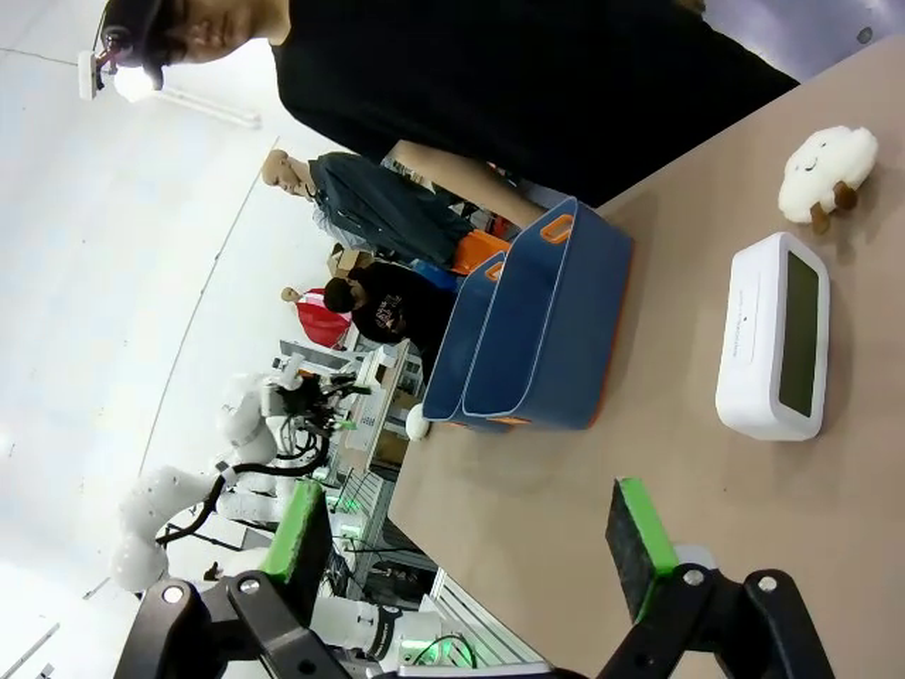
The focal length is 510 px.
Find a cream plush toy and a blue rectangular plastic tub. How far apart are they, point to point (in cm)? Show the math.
Cream plush toy: pixel (825, 173), depth ≈ 29.7 cm
Blue rectangular plastic tub: pixel (542, 360), depth ≈ 52.7 cm
Gap across the image ≈ 23.5 cm
Depth gap = 52.7 - 29.7 = 23.0 cm
Total distance = √(gap across the image² + depth gap²) = √(23.5² + 23.0²) = 32.9 cm
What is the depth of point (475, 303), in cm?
93.7
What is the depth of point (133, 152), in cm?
401.4
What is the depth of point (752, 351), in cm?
28.8
